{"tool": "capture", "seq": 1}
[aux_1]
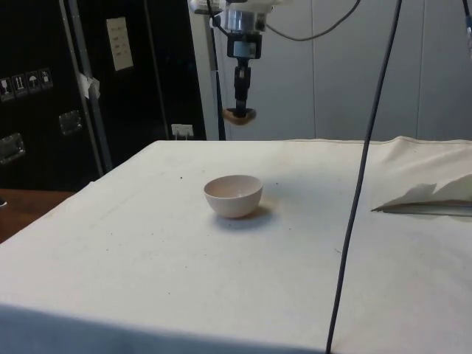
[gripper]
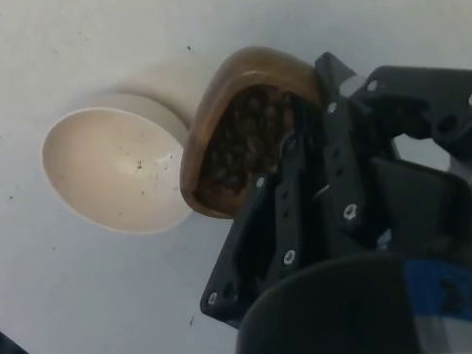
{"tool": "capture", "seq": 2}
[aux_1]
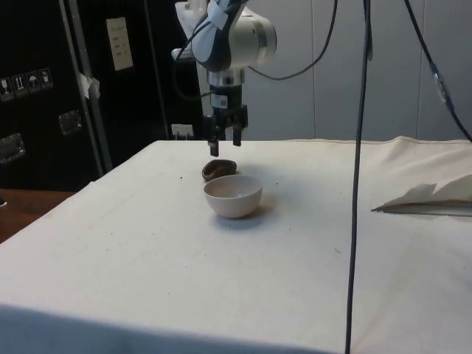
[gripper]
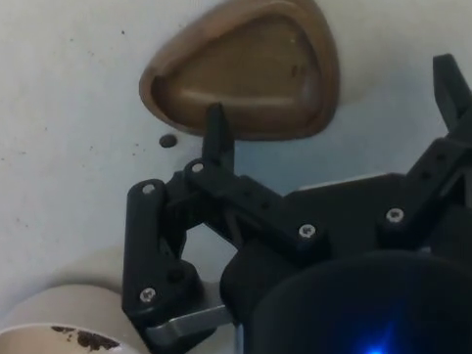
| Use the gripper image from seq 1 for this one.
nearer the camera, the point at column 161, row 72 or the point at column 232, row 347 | point at column 161, row 72 |
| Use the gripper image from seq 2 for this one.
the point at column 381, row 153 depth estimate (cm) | 31.9 |
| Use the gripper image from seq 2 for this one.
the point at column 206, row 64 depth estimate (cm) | 28.9 |
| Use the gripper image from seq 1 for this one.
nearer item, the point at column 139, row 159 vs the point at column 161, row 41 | point at column 161, row 41 |
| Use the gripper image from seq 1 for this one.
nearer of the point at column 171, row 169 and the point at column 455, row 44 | point at column 455, row 44 |
